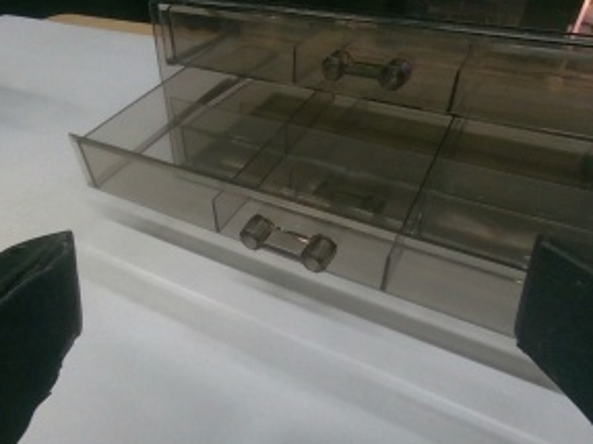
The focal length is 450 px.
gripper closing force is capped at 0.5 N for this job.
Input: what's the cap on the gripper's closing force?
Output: the closing force is capped at 0.5 N.
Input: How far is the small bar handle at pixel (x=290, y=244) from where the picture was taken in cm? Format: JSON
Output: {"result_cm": 16.8}
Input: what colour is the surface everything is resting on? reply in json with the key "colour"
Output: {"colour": "white"}
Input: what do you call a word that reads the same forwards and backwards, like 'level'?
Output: a word like that is called a palindrome.
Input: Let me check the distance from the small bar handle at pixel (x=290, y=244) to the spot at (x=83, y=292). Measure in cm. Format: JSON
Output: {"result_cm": 10.8}
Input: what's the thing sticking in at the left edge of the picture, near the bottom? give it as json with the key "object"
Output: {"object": "gripper finger"}
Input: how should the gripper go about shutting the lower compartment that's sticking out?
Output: push gently and straight back on the middle of its front so it slides in without tilting or cracking the plastic.
